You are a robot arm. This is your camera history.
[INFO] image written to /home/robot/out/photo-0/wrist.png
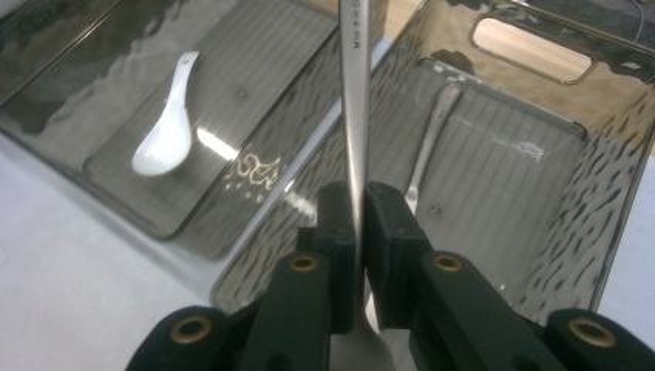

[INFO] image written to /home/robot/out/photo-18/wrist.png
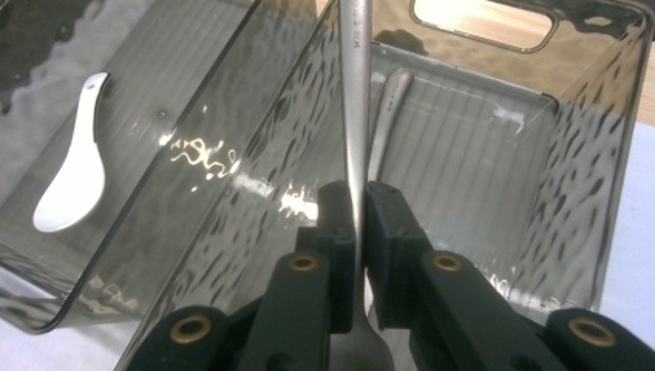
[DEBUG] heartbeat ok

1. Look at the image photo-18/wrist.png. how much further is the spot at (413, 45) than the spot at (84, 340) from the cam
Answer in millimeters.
Approximately 43 mm
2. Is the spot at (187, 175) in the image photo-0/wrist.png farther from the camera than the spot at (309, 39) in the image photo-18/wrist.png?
Yes
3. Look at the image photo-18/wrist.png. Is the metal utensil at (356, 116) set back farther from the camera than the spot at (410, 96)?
No
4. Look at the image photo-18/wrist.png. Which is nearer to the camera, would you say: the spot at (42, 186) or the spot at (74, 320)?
The spot at (74, 320)
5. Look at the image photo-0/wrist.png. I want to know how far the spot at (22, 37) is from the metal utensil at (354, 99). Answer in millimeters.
Approximately 294 mm
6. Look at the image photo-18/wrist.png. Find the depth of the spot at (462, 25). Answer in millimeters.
Approximately 216 mm
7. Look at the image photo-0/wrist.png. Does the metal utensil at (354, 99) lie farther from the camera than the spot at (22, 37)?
No
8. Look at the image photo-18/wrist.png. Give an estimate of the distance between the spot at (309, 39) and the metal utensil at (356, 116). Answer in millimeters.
Approximately 106 mm
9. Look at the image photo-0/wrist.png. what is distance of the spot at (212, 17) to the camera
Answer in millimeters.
Approximately 320 mm
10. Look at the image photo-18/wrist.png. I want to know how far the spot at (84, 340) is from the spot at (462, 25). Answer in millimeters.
Approximately 311 mm
